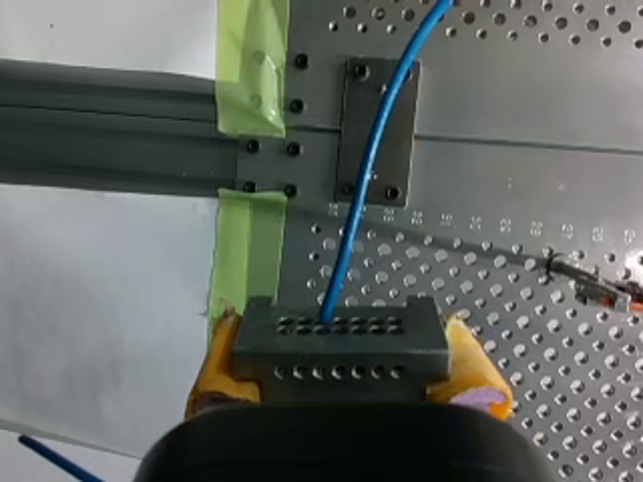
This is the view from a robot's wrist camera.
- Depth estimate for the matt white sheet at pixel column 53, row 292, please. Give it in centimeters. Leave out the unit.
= 47
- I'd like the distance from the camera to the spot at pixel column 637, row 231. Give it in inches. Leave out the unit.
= 16
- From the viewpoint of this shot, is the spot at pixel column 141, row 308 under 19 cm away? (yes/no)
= no
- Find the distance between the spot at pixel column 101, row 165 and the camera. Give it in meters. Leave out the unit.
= 0.46
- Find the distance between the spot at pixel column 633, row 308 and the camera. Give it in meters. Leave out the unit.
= 0.26
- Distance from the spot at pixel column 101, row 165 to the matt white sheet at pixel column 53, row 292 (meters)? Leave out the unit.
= 0.10
